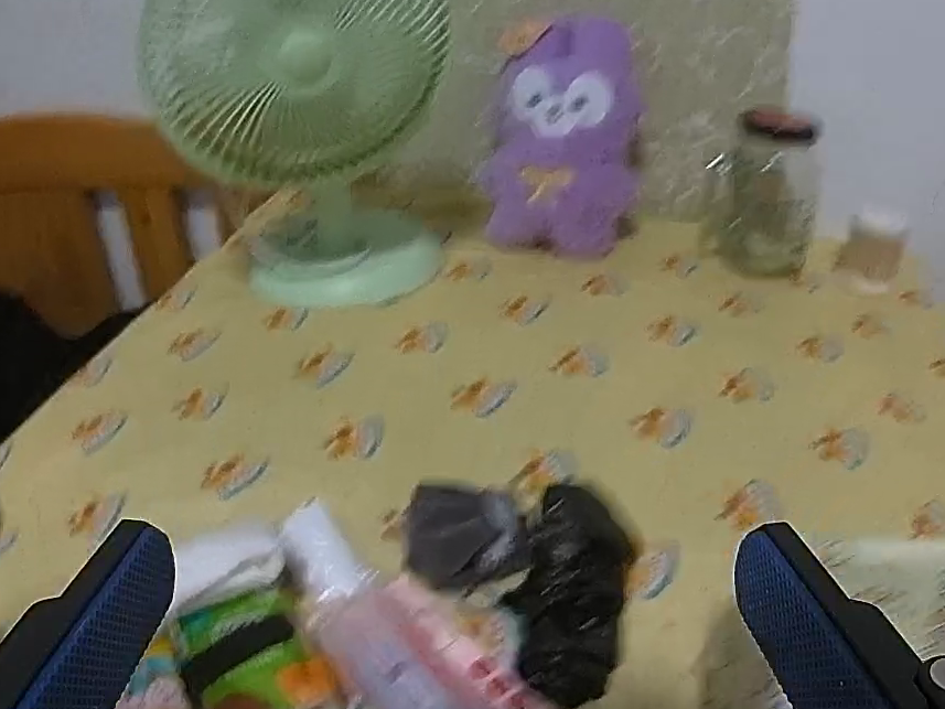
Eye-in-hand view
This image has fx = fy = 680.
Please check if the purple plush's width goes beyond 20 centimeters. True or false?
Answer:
false
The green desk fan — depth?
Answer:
approx. 38.5 centimeters
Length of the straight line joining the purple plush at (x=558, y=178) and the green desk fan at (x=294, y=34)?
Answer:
approx. 26.9 centimeters
